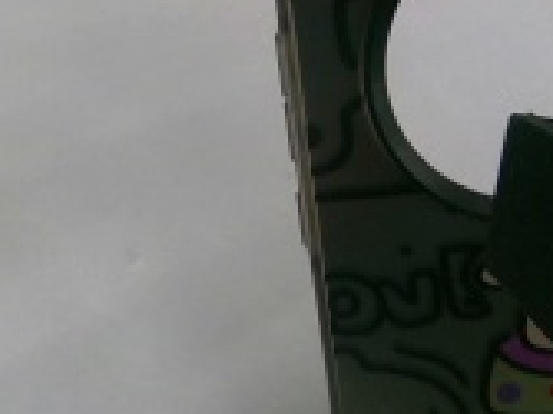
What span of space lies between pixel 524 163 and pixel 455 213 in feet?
0.100

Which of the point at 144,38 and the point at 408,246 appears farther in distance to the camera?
the point at 144,38

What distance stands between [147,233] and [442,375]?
10.9 cm

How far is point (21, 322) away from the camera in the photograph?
189 millimetres

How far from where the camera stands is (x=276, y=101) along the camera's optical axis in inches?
11.27

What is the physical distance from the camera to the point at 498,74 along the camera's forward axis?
0.386 meters

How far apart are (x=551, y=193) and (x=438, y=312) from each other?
48 millimetres

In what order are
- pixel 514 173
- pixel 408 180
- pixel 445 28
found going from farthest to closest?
pixel 445 28 → pixel 408 180 → pixel 514 173

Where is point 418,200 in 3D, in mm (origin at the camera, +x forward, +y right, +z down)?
(126, 23, -1)

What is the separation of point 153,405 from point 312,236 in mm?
96

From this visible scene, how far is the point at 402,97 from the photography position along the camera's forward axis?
33.2 centimetres

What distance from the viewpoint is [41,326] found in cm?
19.2

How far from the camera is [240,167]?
0.260m

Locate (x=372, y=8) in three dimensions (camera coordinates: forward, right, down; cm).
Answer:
(11.5, 1.5, -3.1)

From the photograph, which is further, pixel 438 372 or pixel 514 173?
pixel 438 372

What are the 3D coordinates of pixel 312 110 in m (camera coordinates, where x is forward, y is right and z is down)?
(0.121, 0.006, -0.016)

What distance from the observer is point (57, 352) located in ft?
0.629

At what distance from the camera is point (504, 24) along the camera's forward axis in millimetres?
414

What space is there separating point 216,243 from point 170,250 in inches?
0.71

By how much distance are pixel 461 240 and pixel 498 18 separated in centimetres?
31.7

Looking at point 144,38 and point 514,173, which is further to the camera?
point 144,38

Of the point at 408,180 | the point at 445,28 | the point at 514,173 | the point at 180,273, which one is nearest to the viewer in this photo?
the point at 514,173

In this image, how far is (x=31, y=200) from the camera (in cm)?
20.7
